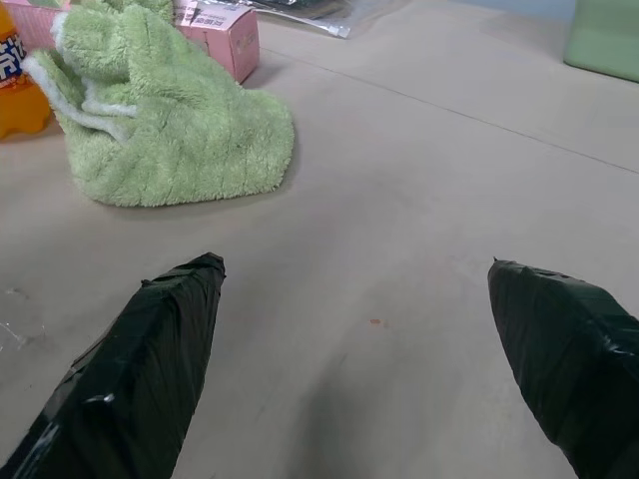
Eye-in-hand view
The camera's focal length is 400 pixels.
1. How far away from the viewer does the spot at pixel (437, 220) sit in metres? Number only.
0.214
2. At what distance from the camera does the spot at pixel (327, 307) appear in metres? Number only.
0.171
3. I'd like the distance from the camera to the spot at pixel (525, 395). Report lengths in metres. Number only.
0.082
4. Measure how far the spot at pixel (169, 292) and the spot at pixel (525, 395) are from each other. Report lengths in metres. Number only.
0.076
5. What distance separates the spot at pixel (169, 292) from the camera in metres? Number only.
0.074
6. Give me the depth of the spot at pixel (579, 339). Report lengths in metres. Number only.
0.066
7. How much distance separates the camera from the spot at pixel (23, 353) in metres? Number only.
0.155
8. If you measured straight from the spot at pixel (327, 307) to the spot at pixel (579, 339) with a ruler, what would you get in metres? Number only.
0.113
